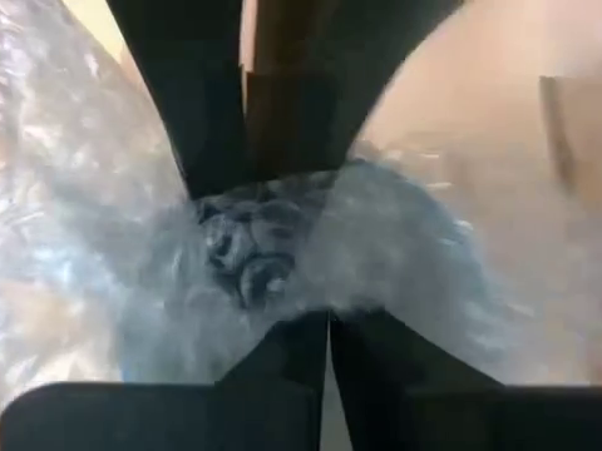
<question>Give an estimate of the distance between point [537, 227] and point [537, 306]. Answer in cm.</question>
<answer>About 4.2cm.</answer>
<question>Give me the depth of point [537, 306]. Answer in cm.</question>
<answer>About 21.1cm.</answer>
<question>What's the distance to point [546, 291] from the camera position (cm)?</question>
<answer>About 21.3cm.</answer>
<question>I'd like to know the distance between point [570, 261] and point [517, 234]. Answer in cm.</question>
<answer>About 3.0cm.</answer>
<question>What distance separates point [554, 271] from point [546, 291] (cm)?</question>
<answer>About 1.2cm.</answer>
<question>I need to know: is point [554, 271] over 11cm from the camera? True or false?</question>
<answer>True.</answer>
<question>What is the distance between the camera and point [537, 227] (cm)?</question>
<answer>About 22.0cm.</answer>
